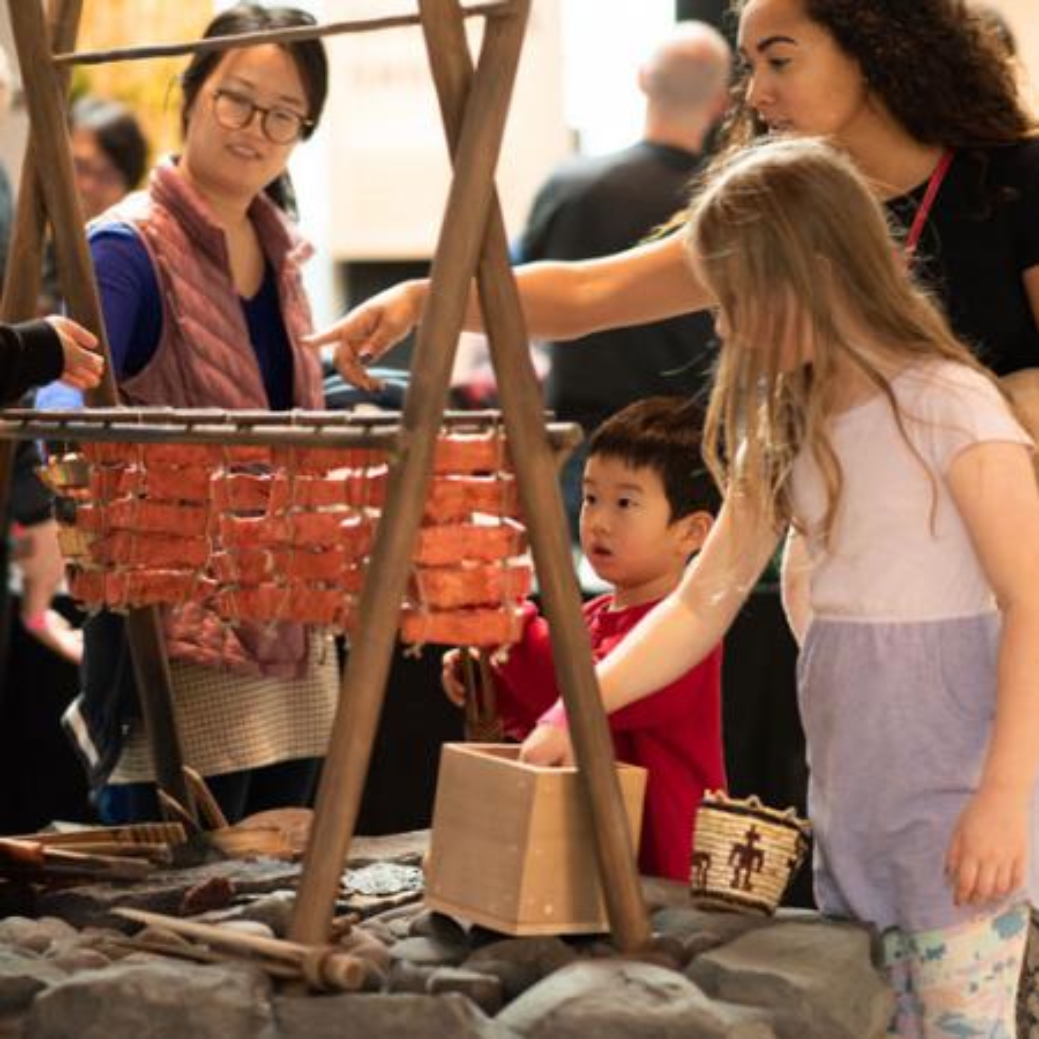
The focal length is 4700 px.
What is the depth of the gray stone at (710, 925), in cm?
499.2
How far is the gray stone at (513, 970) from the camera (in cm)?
478.1
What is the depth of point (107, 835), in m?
6.05
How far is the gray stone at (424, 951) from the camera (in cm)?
493.0
